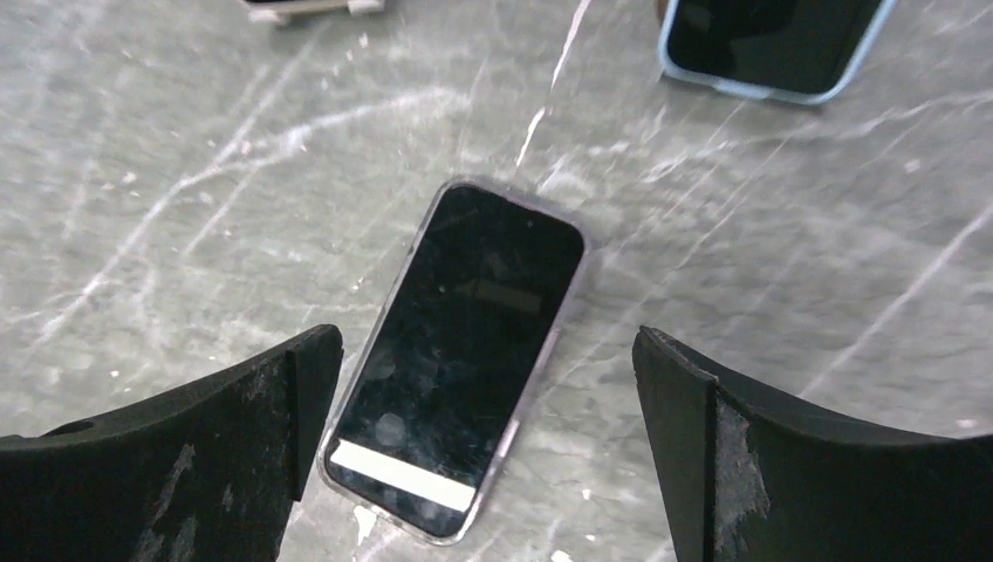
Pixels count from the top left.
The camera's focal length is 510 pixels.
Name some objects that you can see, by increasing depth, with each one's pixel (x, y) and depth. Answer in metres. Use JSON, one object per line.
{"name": "blue smartphone", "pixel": [805, 52], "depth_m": 0.198}
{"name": "black smartphone", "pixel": [438, 393], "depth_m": 0.220}

